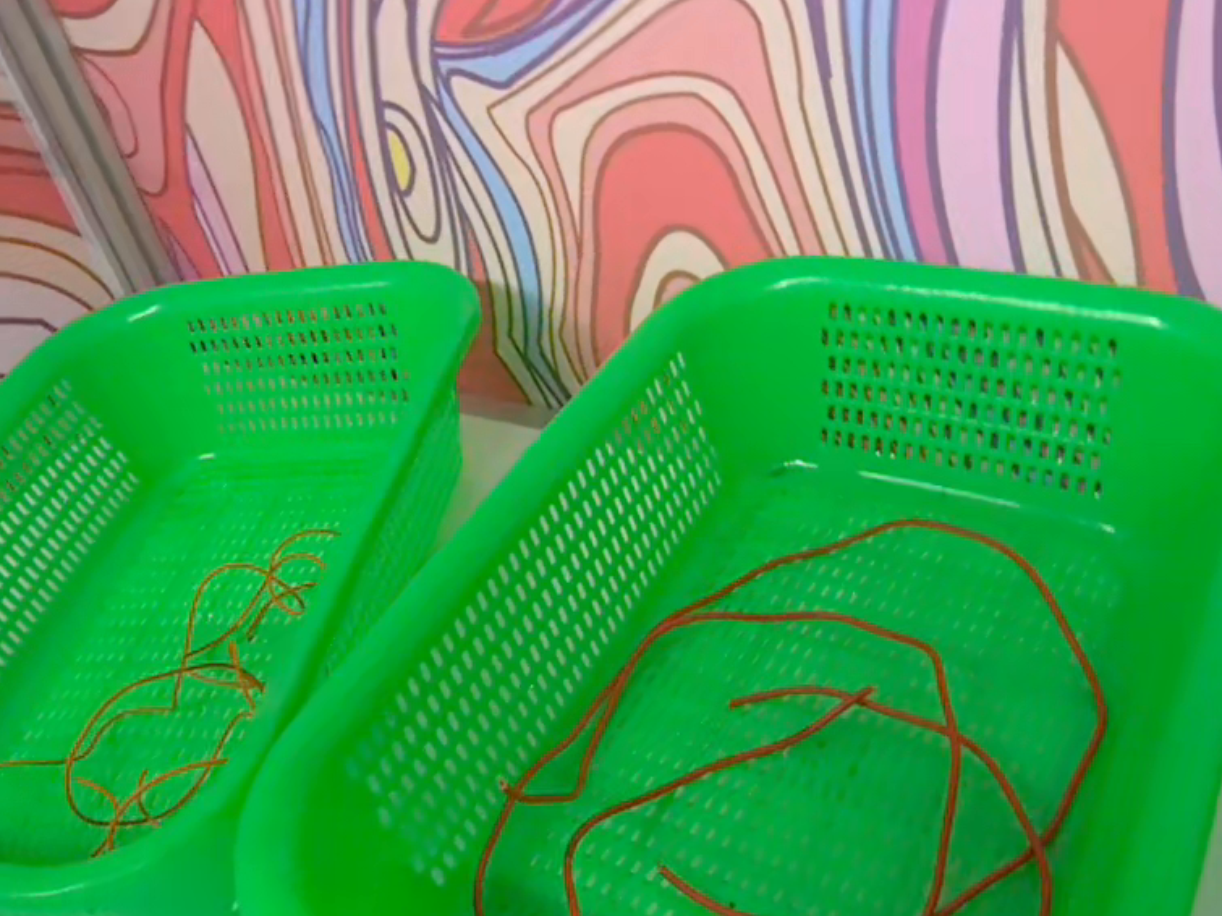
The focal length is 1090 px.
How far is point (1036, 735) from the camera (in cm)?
42.7
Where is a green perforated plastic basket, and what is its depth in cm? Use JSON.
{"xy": [829, 397], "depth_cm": 54.2}
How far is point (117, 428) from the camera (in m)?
0.64
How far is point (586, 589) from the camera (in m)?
0.47
